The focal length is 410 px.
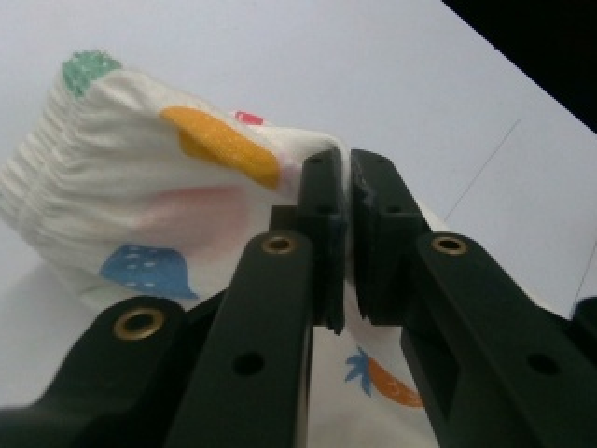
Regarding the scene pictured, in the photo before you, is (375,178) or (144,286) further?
(144,286)

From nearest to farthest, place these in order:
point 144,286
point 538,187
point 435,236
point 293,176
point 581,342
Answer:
point 581,342
point 435,236
point 293,176
point 144,286
point 538,187

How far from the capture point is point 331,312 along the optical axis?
93 mm

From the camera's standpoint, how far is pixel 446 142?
0.869 ft

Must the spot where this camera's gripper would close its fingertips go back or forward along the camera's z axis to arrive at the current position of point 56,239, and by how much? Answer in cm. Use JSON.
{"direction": "forward", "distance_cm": 2.5}

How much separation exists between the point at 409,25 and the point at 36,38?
0.819 feet

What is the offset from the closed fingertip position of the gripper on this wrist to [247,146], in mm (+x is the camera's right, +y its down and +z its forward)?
(-23, -17, 6)

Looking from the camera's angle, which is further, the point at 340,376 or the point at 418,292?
the point at 340,376

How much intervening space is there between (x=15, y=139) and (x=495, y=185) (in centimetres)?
26.5

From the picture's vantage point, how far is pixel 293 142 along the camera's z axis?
0.124m

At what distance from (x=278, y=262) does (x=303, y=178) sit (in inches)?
1.34

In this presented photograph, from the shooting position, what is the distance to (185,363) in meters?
0.065

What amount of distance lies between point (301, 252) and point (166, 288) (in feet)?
0.276

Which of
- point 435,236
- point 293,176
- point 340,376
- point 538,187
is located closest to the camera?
point 435,236

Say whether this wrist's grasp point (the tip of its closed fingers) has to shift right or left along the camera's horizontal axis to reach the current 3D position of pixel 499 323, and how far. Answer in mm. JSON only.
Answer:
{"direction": "right", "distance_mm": 21}

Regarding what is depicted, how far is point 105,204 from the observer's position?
0.425 ft

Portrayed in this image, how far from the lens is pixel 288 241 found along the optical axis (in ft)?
0.266

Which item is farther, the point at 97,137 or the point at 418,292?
the point at 97,137

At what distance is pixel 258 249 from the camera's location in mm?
78

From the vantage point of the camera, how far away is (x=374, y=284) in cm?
8.9

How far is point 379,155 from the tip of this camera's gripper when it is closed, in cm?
2.1

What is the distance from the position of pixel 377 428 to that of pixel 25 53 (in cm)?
24.0

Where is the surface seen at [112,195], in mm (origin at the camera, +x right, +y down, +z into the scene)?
(-58, -9, 128)

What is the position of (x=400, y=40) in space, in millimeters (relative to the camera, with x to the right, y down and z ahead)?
(76, -137, 299)

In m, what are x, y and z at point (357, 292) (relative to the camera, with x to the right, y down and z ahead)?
(0.015, 0.017, 0.099)

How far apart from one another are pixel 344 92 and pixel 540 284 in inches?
6.59

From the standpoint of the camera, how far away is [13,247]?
0.161m
